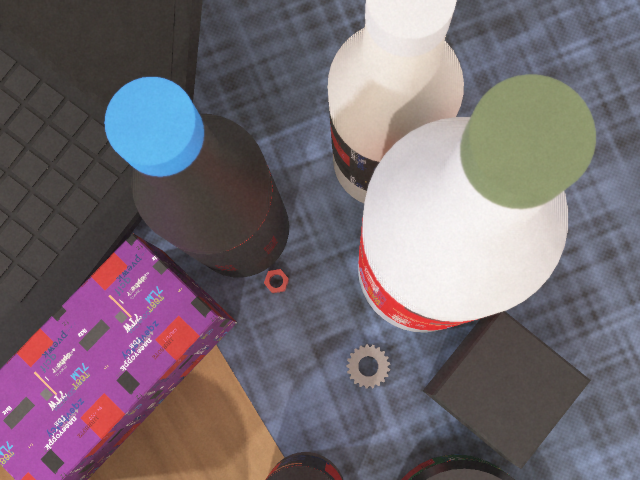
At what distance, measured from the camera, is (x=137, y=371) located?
1.385 ft

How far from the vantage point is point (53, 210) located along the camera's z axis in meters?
0.498

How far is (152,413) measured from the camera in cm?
49.2

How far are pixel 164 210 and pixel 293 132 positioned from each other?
18.6 cm

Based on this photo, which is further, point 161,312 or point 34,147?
point 34,147

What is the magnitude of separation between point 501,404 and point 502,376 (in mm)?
14

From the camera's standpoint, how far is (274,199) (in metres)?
0.403

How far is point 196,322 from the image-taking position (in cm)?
42.5

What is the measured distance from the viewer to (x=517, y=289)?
0.299 m

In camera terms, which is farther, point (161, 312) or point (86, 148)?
point (86, 148)

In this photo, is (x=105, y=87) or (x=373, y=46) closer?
(x=373, y=46)

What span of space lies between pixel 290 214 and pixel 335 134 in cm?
11.0

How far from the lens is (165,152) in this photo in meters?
0.275

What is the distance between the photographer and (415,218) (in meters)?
0.279

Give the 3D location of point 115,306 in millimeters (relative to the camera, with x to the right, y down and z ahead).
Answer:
(-104, 34, 427)

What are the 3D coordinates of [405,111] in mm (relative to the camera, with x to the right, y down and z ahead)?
(35, -52, 343)

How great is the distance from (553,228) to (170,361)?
8.43 inches

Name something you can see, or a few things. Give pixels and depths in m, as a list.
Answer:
- bottle (198, 178): 0.312 m
